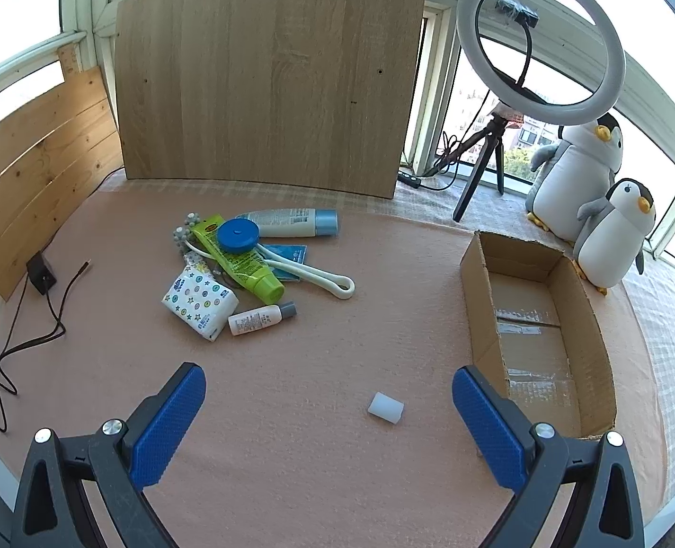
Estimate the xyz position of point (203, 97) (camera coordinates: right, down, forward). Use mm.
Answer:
(-221, -299, 388)

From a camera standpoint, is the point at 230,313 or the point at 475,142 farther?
the point at 475,142

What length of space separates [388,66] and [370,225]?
246 mm

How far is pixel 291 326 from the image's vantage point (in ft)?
0.996

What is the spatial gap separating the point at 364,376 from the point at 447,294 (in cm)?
15.4

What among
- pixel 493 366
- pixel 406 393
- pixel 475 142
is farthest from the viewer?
pixel 475 142

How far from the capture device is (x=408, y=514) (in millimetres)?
184

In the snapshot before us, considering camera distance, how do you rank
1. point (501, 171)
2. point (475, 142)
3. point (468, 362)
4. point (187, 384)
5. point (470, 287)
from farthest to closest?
point (501, 171)
point (475, 142)
point (470, 287)
point (468, 362)
point (187, 384)

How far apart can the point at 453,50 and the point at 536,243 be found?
1.114 ft

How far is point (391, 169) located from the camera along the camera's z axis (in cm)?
44.3

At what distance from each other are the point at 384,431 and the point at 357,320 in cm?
12.3

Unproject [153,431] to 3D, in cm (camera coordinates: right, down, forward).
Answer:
(-5.4, 4.6, 6.4)

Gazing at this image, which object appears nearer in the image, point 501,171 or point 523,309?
point 523,309

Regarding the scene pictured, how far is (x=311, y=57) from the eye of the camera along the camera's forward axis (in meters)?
0.344

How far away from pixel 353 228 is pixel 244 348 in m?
0.227

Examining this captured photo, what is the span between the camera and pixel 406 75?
13.64 inches

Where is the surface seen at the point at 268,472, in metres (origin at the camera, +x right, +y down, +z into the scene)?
(-0.058, 0.170, 0.204)

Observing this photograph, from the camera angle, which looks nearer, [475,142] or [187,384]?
[187,384]

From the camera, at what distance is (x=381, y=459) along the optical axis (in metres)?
0.220

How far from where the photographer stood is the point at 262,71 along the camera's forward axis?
0.361 m

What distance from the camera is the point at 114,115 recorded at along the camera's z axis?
1.517 feet

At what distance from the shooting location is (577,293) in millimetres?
299

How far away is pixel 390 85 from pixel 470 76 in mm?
208
